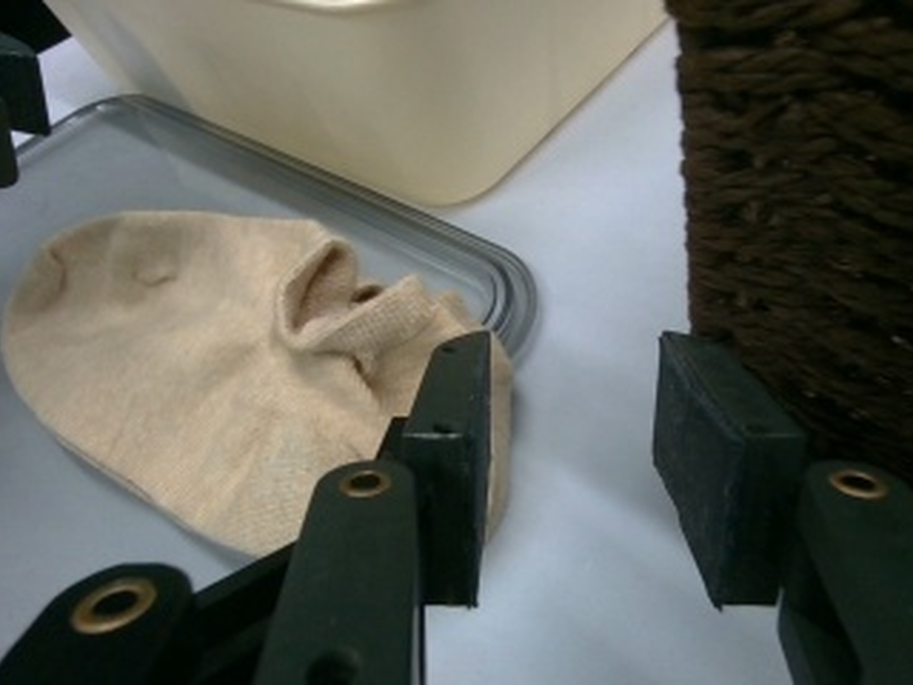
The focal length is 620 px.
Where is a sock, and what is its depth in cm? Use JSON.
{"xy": [209, 355], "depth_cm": 17.4}
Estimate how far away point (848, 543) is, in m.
0.060
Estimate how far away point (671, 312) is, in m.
0.174
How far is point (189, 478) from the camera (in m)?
0.157
